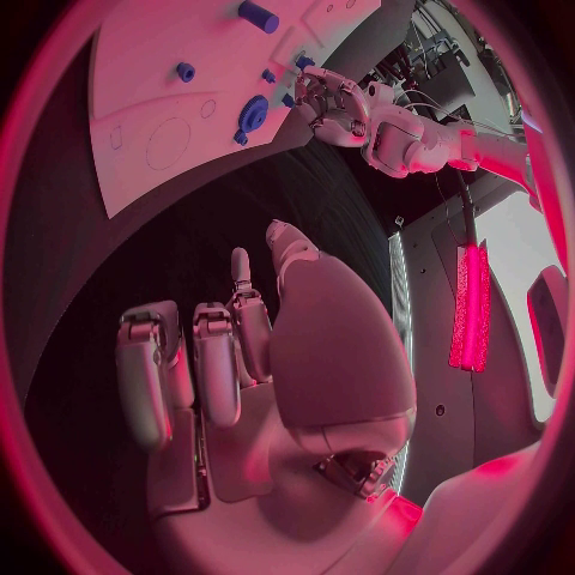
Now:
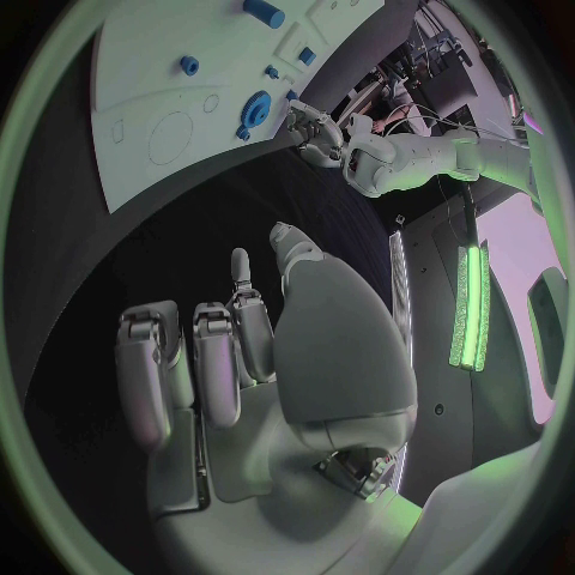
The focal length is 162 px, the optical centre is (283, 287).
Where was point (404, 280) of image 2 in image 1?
[404, 284]
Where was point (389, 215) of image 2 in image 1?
[389, 216]
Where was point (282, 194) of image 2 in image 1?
[281, 197]
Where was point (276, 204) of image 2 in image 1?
[275, 207]
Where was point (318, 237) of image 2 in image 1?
[316, 239]
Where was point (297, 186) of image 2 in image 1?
[296, 189]
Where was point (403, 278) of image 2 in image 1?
[402, 281]
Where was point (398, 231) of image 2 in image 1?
[397, 233]
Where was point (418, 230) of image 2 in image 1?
[417, 231]
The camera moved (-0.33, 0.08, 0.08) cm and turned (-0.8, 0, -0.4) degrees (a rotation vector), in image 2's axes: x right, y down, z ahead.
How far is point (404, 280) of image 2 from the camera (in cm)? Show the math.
Match in image 1: (404, 284)
Lens distortion: too large to triangulate
Depth by eye ~ 172.5 cm
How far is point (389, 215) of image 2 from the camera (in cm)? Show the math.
Match in image 1: (389, 216)
Lens distortion: too large to triangulate
Depth by eye ~ 230.0 cm
